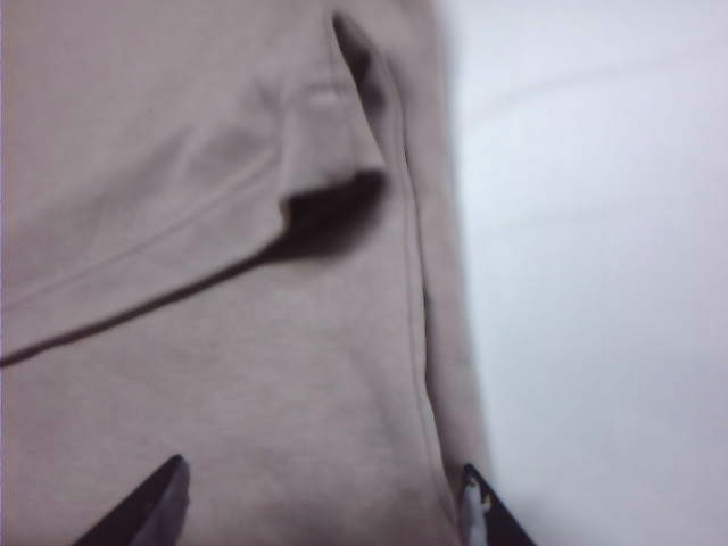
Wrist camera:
Where along the depth axis is the folded sleeve at (324, 158), counting from the camera? -> Approximately 13.1 centimetres
So is the cloth at (229, 342) further from the camera than 32 centimetres, would you say? Answer yes or no. -> No
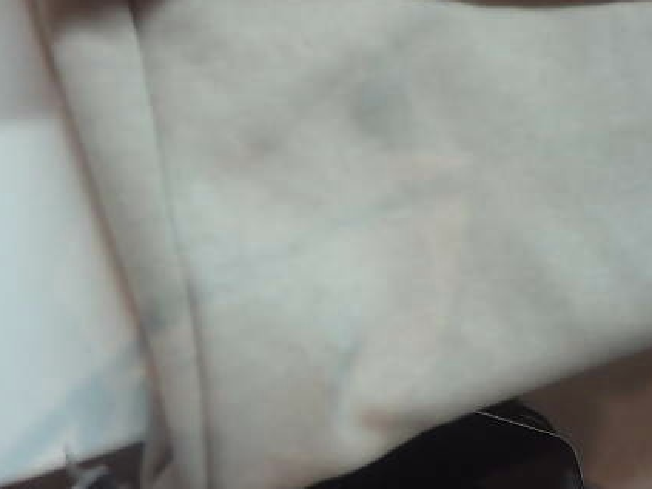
Where along the depth axis is the surface at (420, 53), counting from the camera? -> Approximately 14.4 centimetres
So is the surface at (125, 225) further from the camera than 30 centimetres, would you say? Answer yes or no. -> No
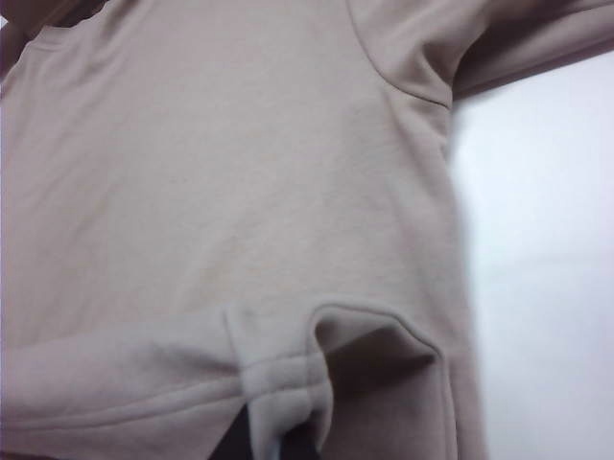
Where along the depth axis is the surface at (270, 402), counting from the camera? -> Approximately 8.9 centimetres
So is the surface at (555, 325) further from the camera than 5.6 centimetres, would you say? Answer yes or no. -> Yes
